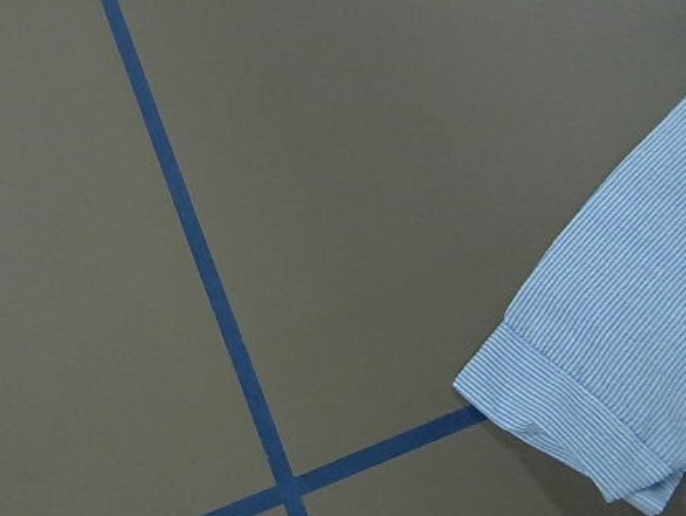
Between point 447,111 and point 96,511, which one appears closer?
point 96,511

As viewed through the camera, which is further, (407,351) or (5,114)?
(5,114)

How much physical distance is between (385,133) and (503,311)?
12.1cm

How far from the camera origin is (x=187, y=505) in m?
0.412

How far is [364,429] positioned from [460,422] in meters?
0.050

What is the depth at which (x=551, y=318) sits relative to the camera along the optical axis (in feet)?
1.370

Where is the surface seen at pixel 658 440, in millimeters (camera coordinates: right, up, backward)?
(155, -90, -390)

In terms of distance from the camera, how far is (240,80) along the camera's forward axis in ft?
1.507

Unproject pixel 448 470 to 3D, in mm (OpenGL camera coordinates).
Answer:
(55, -110, -407)

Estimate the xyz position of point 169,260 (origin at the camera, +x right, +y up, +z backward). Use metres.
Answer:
(-0.100, -0.001, -0.439)

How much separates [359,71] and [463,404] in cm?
20.0

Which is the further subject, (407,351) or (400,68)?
(400,68)

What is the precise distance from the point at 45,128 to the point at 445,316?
266mm

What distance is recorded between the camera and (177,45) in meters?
0.467

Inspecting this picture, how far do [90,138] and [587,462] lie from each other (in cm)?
33.1

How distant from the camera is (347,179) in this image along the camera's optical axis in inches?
17.42

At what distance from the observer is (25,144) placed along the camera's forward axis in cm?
46.0

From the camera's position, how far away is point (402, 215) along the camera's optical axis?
0.436 meters

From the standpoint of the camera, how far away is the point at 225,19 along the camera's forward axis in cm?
46.9

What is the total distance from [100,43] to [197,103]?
77mm

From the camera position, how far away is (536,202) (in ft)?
1.420
